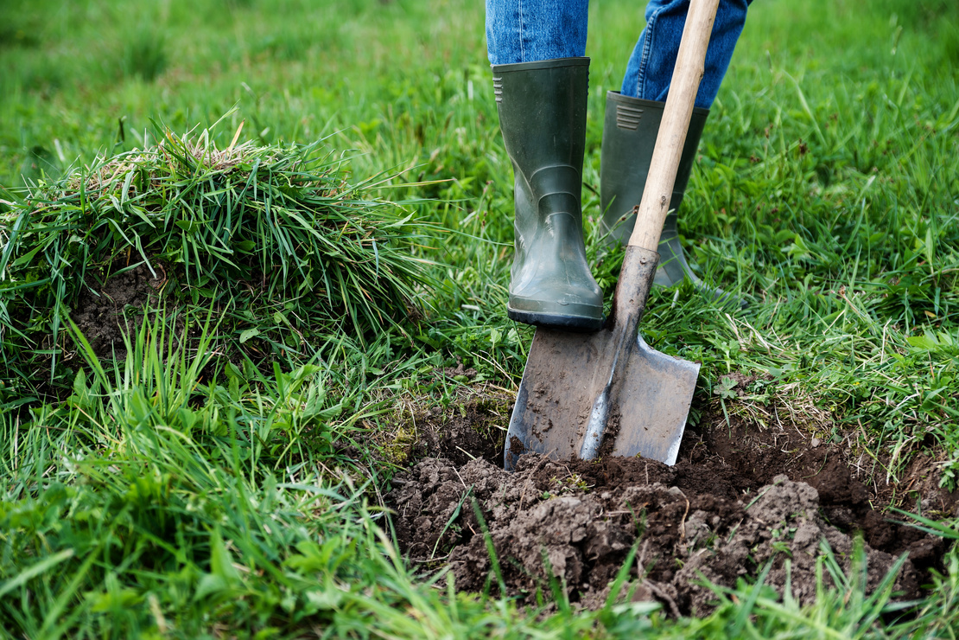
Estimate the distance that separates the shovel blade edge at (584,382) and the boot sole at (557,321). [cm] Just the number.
8.5
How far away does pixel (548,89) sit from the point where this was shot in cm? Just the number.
100.9
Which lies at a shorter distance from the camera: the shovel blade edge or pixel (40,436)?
pixel (40,436)
